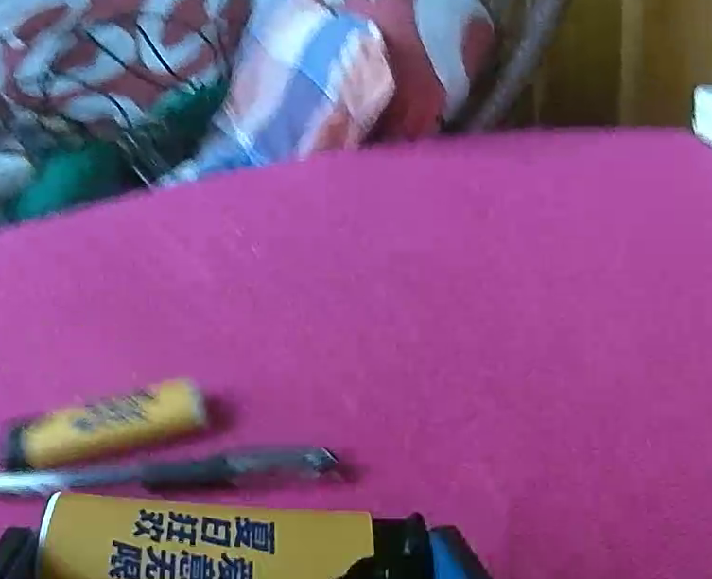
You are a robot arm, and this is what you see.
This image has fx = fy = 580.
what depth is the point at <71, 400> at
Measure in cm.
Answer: 21.5 cm, roughly.
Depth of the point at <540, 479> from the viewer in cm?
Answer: Around 17.4 cm.
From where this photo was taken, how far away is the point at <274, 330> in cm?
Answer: About 24.4 cm from the camera.
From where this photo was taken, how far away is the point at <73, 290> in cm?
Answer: It's about 28.6 cm away.
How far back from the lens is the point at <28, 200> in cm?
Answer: Approximately 43.6 cm.
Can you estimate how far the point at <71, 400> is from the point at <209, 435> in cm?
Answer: Straight line: 6.7 cm.
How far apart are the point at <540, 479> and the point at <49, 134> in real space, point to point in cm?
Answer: Roughly 68.0 cm.
